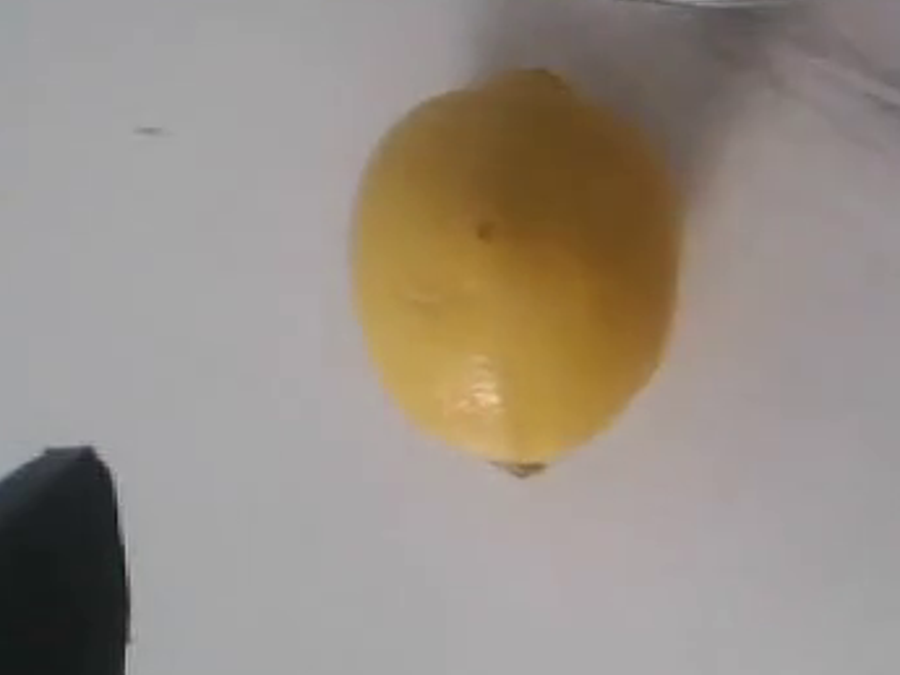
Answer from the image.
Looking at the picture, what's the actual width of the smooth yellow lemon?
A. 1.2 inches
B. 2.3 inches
B

